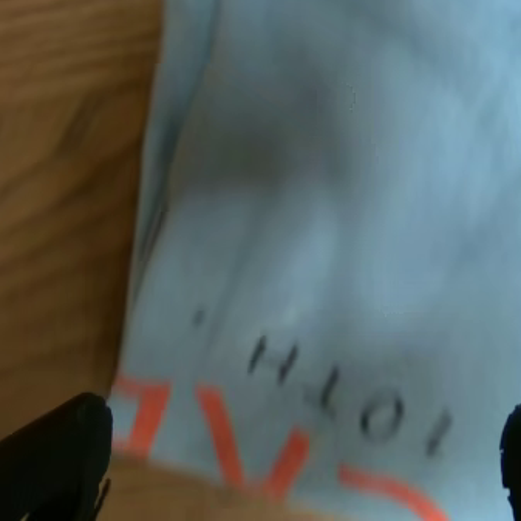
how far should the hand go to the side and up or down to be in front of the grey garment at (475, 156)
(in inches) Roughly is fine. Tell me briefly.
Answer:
The move is 2 in right and 1 in up.
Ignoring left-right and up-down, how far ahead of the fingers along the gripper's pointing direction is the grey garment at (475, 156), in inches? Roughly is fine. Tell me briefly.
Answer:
Roughly 3 in ahead of the tips.
